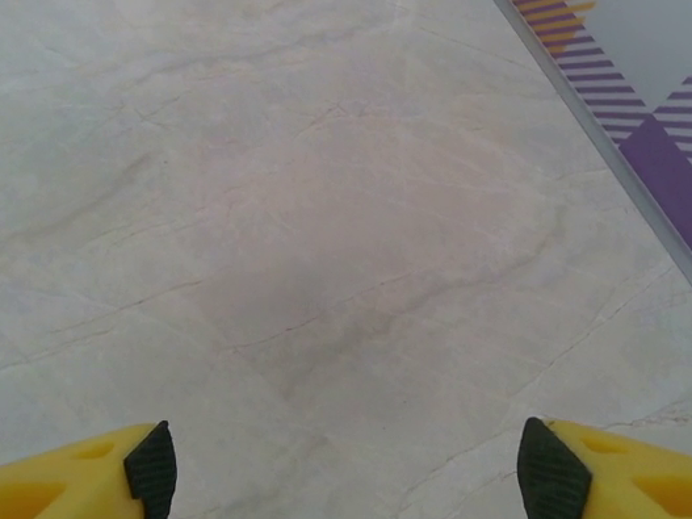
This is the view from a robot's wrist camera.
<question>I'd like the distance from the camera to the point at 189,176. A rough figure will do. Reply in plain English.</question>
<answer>Depth: 239 millimeters.</answer>
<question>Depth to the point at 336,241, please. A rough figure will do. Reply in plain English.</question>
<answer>Roughly 238 millimeters.</answer>
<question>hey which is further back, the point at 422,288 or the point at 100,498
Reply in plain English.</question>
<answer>I think the point at 422,288.</answer>
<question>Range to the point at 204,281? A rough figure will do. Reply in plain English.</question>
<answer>Roughly 217 millimeters.</answer>
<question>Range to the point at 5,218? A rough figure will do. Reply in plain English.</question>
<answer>It's about 214 millimeters away.</answer>
